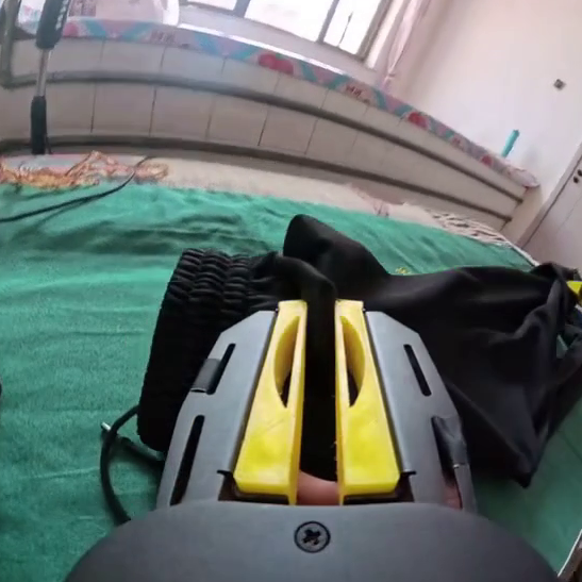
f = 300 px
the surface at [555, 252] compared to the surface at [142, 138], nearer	the surface at [142, 138]
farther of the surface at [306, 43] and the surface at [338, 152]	the surface at [306, 43]
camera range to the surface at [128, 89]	1015 millimetres
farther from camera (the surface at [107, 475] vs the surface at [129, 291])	the surface at [129, 291]
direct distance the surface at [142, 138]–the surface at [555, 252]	3492 millimetres
